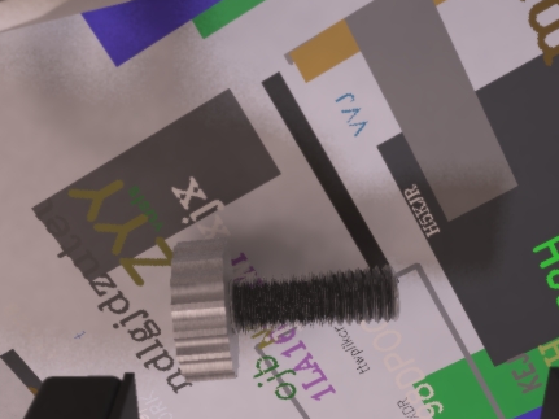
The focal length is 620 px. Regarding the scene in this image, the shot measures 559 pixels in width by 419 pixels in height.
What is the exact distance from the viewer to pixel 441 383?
0.670ft

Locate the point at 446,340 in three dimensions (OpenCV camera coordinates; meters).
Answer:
(0.053, 0.042, 0.198)

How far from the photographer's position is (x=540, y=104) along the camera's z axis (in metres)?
0.172

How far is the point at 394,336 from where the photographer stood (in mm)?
197

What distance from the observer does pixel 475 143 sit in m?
0.175

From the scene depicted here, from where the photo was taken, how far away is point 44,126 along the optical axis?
16.9 cm

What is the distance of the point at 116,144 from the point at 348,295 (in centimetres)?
7.6

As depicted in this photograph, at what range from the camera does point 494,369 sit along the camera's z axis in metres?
0.203

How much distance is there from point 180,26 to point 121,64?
0.019 metres

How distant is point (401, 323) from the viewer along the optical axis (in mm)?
195

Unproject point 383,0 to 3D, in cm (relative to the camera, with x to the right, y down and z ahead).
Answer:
(2.7, -5.3, 16.1)

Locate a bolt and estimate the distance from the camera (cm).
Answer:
(232, 306), 16.2 cm

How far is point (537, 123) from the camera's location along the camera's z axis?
0.174m
